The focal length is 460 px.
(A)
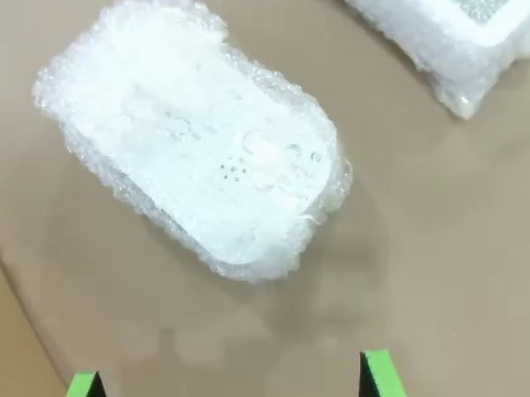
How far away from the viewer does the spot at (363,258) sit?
243 mm

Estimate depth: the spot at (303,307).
241 mm

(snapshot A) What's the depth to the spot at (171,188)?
200 mm

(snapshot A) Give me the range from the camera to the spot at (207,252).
197 mm

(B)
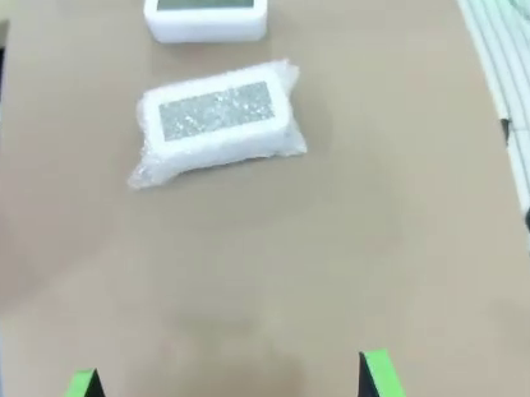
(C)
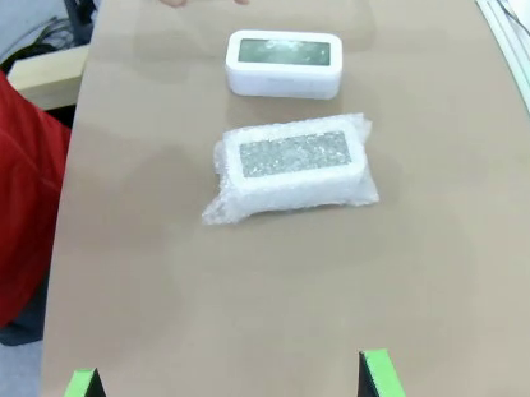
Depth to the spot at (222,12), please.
643 mm

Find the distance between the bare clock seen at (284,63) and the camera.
531 mm

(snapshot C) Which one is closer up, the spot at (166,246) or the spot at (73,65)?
The spot at (166,246)

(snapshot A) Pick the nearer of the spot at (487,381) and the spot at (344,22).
The spot at (487,381)

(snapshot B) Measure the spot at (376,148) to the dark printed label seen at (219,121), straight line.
172 mm

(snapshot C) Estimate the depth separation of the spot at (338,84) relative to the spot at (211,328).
102 mm

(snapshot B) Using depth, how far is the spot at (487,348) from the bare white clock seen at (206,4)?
479 mm

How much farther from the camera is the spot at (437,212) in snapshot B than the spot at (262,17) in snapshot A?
197 mm

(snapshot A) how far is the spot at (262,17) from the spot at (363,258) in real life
158 mm

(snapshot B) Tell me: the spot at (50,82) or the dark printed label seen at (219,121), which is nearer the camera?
The dark printed label seen at (219,121)

